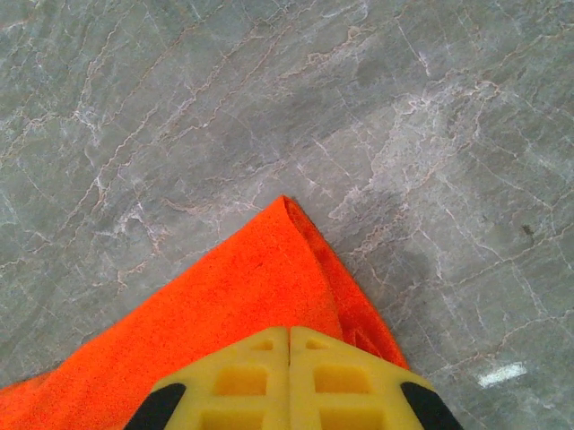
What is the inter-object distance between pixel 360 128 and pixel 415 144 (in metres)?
0.028

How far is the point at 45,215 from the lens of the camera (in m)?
0.216

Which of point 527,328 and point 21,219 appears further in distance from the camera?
point 21,219

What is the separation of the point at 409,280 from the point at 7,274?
0.245 meters

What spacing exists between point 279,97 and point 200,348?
136 millimetres

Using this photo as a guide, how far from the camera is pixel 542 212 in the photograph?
0.154m

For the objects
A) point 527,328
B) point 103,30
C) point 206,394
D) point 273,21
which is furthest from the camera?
point 103,30

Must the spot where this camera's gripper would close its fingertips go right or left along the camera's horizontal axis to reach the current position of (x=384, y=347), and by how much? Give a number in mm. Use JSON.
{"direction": "right", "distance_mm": 43}

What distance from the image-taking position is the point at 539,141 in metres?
0.154

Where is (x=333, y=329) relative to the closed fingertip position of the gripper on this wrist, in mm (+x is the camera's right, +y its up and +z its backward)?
(19, -18, -67)

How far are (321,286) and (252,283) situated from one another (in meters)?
0.036

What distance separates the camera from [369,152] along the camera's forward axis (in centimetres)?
17.1

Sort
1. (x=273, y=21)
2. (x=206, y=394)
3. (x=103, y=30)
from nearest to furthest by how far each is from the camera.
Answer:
1. (x=206, y=394)
2. (x=273, y=21)
3. (x=103, y=30)

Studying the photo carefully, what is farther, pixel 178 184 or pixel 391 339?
pixel 178 184

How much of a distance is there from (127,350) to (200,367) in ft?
0.486

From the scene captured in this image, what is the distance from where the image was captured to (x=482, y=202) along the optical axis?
0.523 feet

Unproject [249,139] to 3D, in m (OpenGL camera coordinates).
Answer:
(-0.022, 0.039, -0.186)

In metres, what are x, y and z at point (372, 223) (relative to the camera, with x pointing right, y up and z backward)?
(0.040, -0.006, -0.171)

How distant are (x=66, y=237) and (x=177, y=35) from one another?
137 mm

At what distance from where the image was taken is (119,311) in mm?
204

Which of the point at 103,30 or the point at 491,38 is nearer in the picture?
the point at 491,38

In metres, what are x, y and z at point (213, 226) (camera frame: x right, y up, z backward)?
(-0.042, -0.008, -0.190)

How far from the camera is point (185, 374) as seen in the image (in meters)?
0.067

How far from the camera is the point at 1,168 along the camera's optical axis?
224mm

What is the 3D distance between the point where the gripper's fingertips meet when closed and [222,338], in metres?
0.095

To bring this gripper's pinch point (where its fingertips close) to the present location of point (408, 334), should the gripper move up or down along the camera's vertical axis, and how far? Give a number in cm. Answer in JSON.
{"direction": "down", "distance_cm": 2.3}

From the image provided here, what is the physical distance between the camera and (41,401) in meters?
0.201
